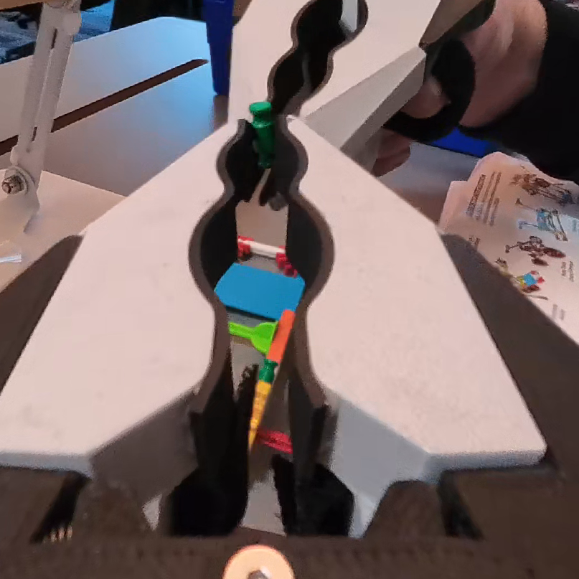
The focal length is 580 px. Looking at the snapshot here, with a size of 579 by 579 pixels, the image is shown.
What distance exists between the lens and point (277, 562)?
0.186 ft

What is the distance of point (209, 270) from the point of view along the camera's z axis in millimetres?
102

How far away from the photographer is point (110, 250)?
9.1 cm

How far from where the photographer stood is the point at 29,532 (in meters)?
0.061

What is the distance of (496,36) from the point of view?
0.813 feet
